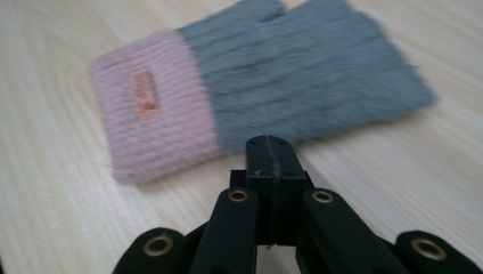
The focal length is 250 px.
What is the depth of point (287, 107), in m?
0.116
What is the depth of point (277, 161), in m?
0.079
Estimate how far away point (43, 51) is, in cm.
16.4
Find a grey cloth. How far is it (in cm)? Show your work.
Position in the image: (308, 74)
Opposite edges: (208, 92), (396, 50)
Apparent size = √((396 − 208)² + (92 − 50)²) = 193 px
Real size ≈ 9.8 cm
Distance from the camera = focal length × real size ÷ apparent size = 250 × 9.8 ÷ 193 = 12.7 cm
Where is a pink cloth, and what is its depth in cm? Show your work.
Position in the image: (163, 140)
Opposite edges: (105, 117), (206, 94)
Apparent size = √((206 − 105)² + (117 − 94)²) = 104 px
Real size ≈ 5.2 cm
Distance from the camera = focal length × real size ÷ apparent size = 250 × 5.2 ÷ 104 = 12.5 cm
